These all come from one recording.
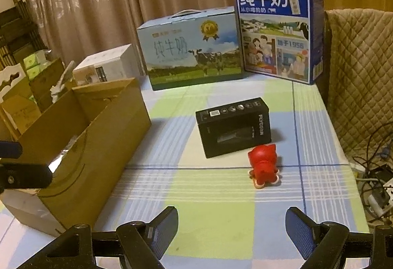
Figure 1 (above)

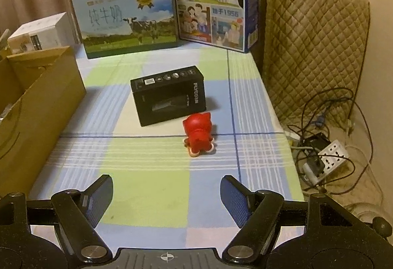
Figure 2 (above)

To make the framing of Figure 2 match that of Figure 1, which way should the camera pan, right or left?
Left.

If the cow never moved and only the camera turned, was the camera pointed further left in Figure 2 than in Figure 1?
No.

